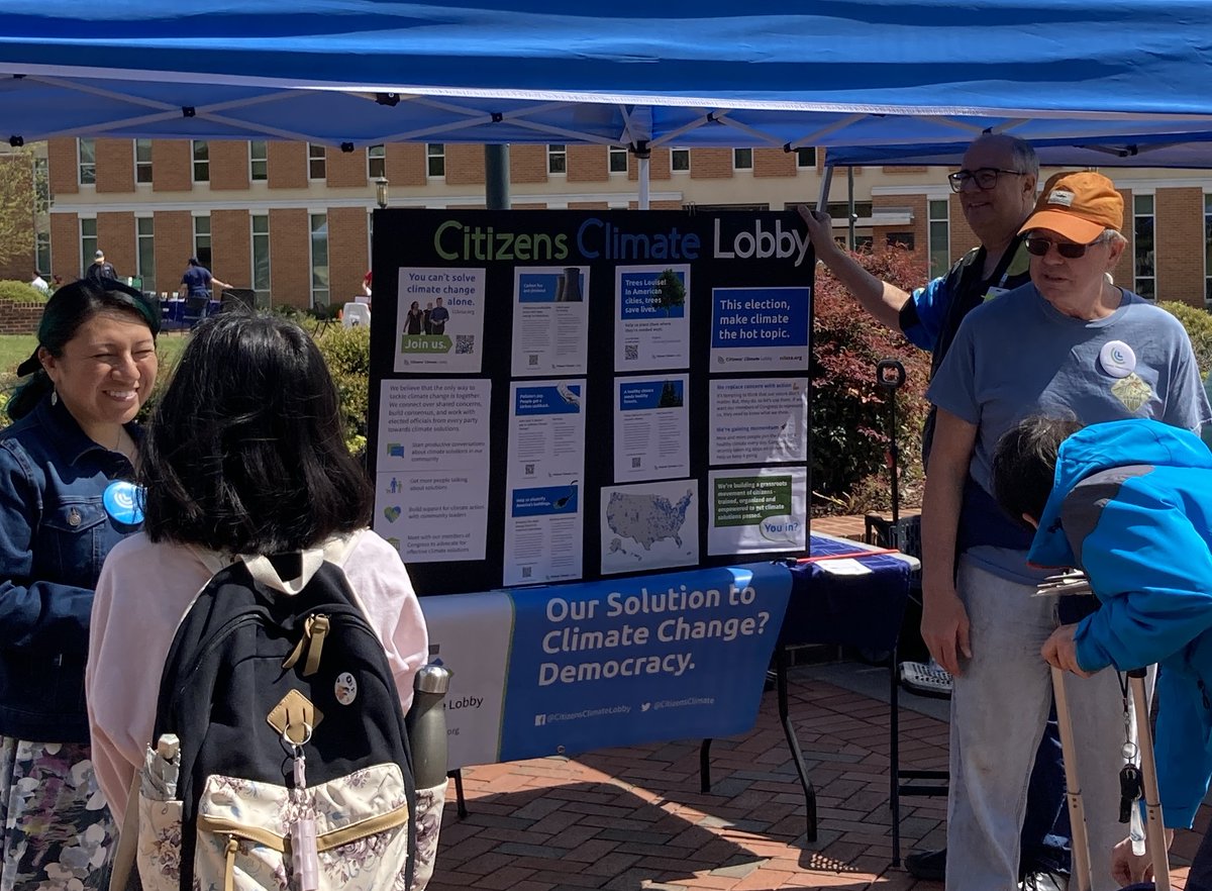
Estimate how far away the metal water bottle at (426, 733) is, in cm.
227.0
